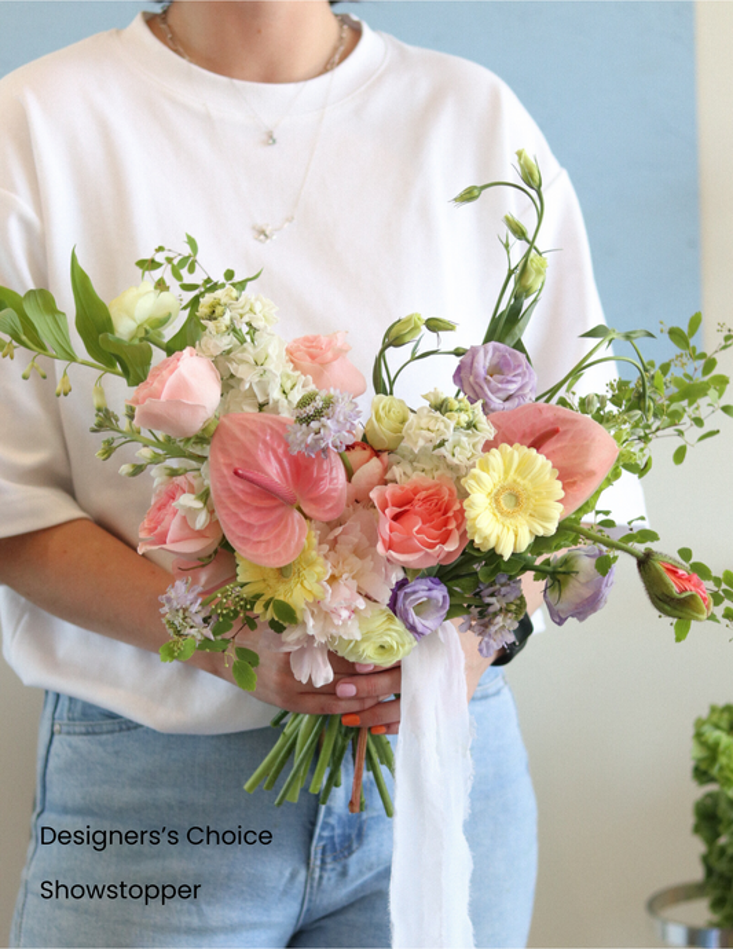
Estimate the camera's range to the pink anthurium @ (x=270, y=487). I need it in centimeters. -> Looks like 80.5 centimeters.
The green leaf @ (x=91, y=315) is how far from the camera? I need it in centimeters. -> Depth: 83.8 centimeters.
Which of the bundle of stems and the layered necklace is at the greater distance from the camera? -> The layered necklace, by depth.
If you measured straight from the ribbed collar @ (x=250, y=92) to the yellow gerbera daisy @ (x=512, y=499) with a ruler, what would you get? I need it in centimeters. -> Close to 51.9 centimeters.
